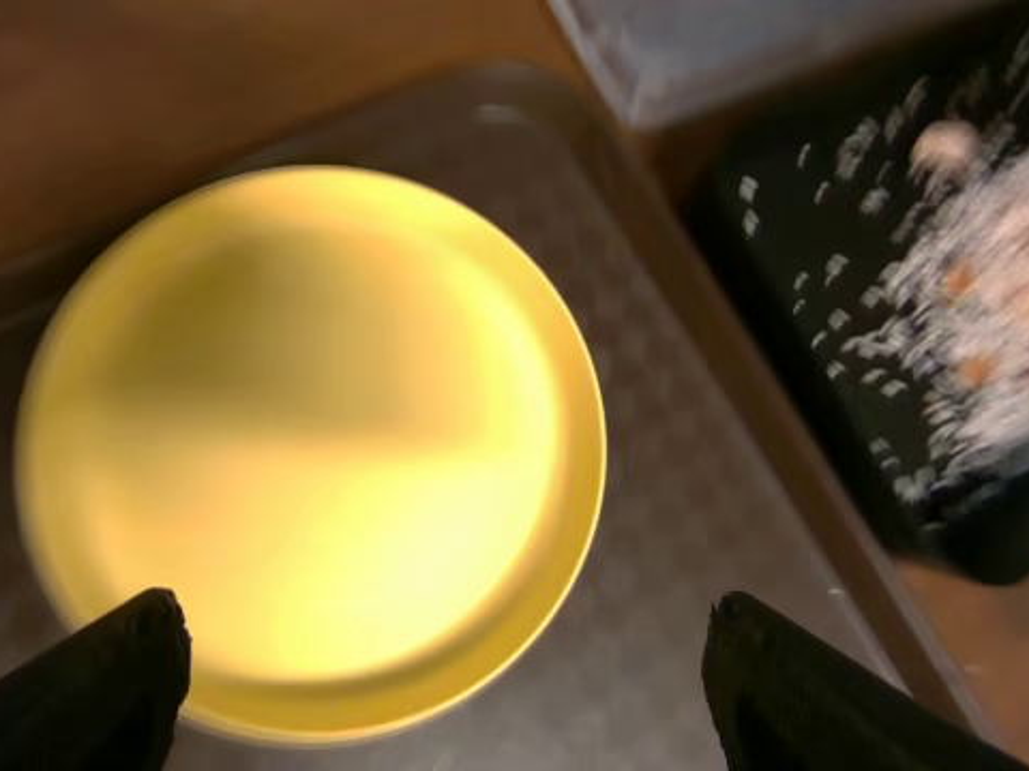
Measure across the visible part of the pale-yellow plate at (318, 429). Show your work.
Actual span ≈ 19.5 cm
Opposite edges: (85, 270), (541, 631)
Span in pixels = √((541 - 85)² + (631 - 270)²) = 582 px
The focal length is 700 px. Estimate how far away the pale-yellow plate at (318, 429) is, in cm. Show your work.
Distance = focal length · actual span / span in pixels = 700 · 19.5 / 582 = 23.5 cm
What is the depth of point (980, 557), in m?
0.252
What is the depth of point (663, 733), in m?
0.242
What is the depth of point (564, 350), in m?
0.257
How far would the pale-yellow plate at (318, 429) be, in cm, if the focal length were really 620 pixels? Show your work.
Distance = focal length · actual span / span in pixels = 620 · 19.5 / 582 = 20.8 cm
